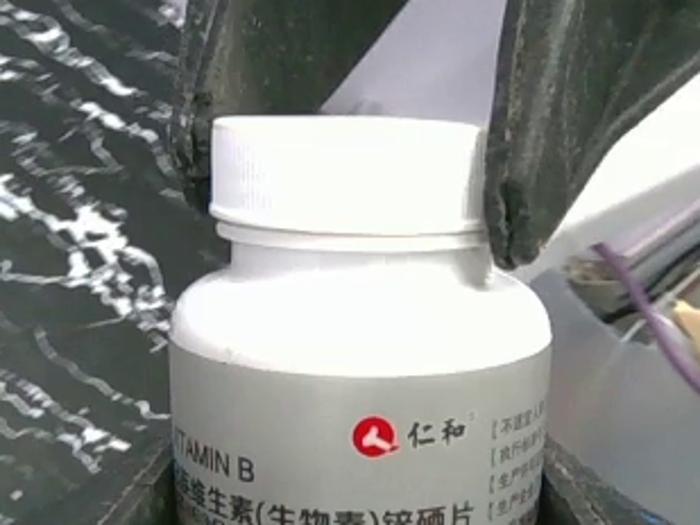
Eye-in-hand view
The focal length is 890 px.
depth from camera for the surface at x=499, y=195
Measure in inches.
3.9
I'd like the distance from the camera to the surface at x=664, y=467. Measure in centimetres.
75.2
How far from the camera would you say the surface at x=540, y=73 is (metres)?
0.100
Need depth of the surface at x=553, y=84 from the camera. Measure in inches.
3.9
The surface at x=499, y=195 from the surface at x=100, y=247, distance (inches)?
19.2
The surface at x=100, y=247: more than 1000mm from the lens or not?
no
